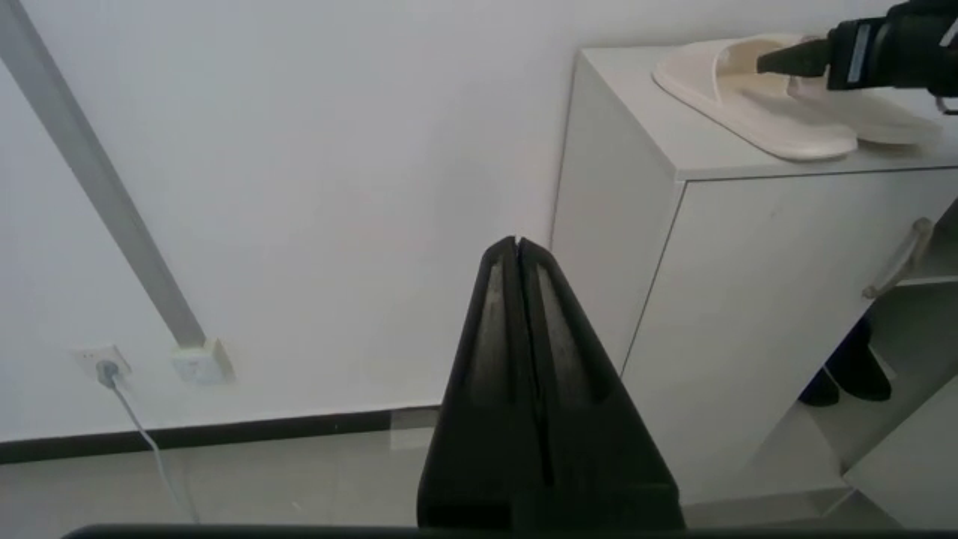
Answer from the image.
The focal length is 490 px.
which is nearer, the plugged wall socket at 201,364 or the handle handle
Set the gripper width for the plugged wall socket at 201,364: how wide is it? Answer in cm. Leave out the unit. 8.3
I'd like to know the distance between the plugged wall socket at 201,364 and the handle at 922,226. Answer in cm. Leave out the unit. 95.8
